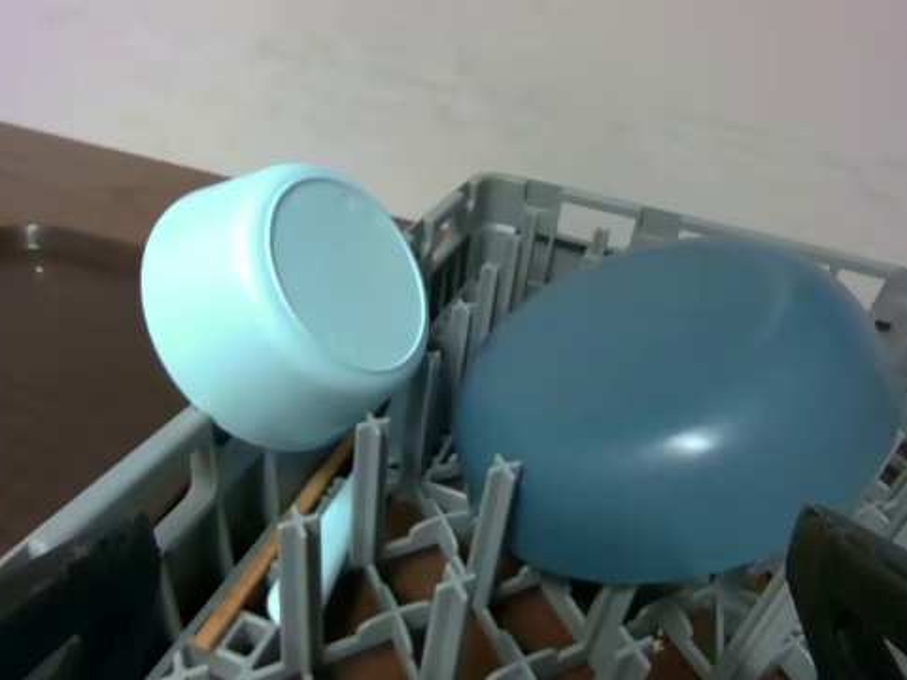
With respect to the gripper, is the dark brown serving tray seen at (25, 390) located on the left or on the right?
Left
How much more forward travel do the fingers need to be level with the dark brown serving tray?
0.231 m
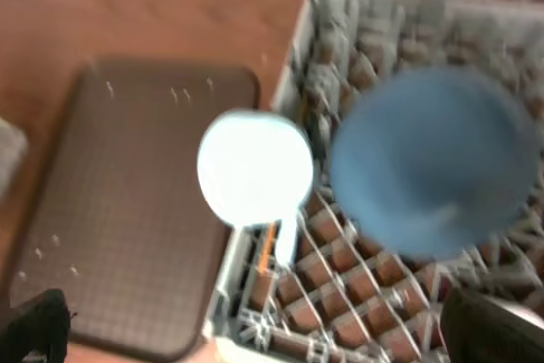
With respect to the gripper, is the dark brown serving tray seen at (122, 241) located on the left or on the right?
Left
How much more forward travel do the fingers need to be level with the dark brown serving tray seen at (122, 241)?
0.335 m
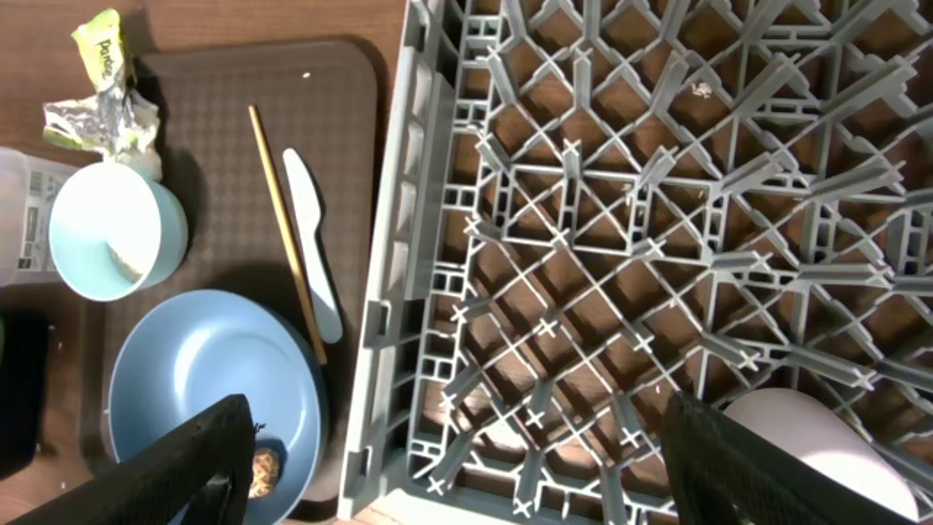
With respect to the gripper, is the dark brown serving tray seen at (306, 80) located on the left or on the right?
Left
How much more forward travel do the fingers need to be level with the dark brown serving tray?
0.376 m
